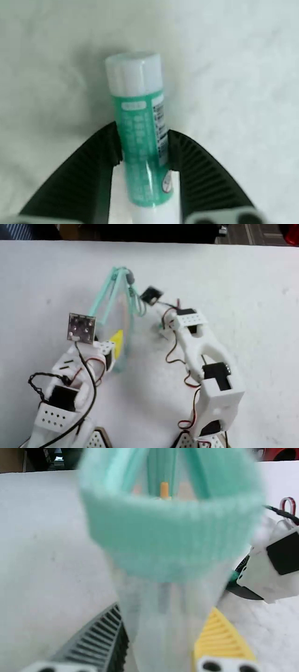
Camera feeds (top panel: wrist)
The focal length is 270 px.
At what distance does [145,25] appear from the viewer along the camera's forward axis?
135 mm

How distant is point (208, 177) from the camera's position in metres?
0.100

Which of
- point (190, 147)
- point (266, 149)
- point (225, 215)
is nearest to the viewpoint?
point (225, 215)

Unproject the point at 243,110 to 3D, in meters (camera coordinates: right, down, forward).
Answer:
(0.052, -0.001, 0.150)

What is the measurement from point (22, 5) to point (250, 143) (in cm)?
13.7

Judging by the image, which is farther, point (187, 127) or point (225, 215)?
point (187, 127)

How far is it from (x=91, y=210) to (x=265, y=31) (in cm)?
12.2

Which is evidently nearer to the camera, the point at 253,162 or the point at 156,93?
the point at 156,93

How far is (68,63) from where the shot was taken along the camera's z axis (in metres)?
0.137

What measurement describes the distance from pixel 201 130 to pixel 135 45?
57mm

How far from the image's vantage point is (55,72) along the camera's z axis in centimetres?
13.7

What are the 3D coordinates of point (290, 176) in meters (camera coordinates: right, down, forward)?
(0.084, 0.039, 0.162)

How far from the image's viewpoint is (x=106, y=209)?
0.106 meters

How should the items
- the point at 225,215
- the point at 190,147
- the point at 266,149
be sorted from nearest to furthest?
the point at 225,215
the point at 190,147
the point at 266,149

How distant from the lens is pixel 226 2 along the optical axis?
13.7cm

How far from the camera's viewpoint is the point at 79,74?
139mm

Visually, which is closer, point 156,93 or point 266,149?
point 156,93

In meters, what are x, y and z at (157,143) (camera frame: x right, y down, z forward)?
(0.004, 0.014, 0.127)

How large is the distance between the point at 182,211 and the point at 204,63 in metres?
0.080

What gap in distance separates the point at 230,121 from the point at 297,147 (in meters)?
0.046

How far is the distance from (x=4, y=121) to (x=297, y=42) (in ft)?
0.522

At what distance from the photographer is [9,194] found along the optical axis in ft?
0.487

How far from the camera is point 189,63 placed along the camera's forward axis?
0.141 meters
